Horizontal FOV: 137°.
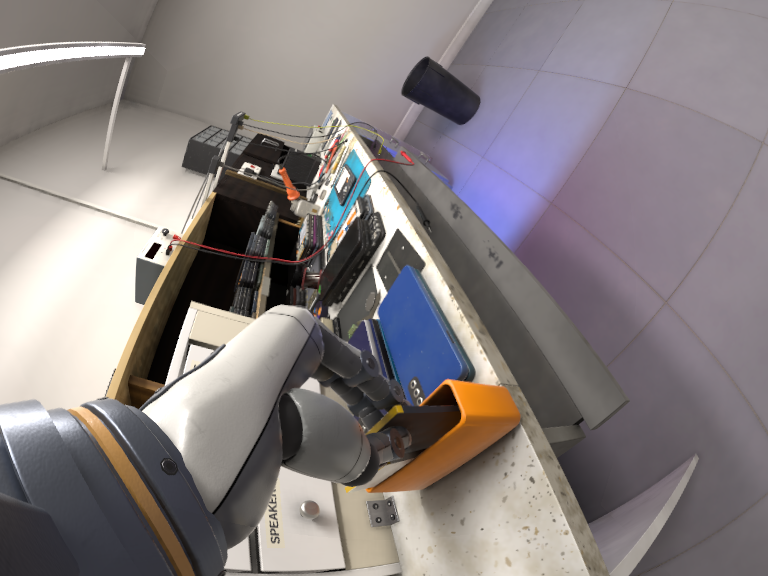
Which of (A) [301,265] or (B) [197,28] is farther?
(B) [197,28]

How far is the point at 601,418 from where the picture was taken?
0.752 ft

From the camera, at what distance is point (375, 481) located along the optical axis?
210 mm

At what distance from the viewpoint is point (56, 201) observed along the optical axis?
0.719 metres

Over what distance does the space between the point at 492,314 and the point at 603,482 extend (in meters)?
0.737

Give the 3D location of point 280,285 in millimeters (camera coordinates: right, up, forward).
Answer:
(-357, 9, 1068)

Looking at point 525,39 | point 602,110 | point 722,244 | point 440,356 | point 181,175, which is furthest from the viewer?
point 525,39

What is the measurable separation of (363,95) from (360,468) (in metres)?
2.747

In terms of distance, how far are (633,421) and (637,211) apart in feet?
2.062

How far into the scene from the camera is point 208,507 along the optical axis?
5.1 centimetres

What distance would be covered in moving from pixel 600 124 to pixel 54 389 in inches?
72.41

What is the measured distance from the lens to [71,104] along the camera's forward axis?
1098 millimetres

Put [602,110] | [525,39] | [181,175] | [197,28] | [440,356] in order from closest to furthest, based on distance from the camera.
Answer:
[440,356], [602,110], [181,175], [525,39], [197,28]

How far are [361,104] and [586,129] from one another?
1.900 metres

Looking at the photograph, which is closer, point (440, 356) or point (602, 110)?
point (440, 356)

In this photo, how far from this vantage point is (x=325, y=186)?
100.7 centimetres

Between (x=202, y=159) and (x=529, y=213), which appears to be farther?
(x=202, y=159)

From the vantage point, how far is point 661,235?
68.2 centimetres

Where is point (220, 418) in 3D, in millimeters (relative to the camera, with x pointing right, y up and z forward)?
(-40, -32, 67)

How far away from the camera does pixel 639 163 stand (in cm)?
77.1

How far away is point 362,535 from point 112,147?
197.9 centimetres

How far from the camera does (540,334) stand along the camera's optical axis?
0.322 meters

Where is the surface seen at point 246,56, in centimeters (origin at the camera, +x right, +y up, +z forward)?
(-107.1, 180.3, 188.0)
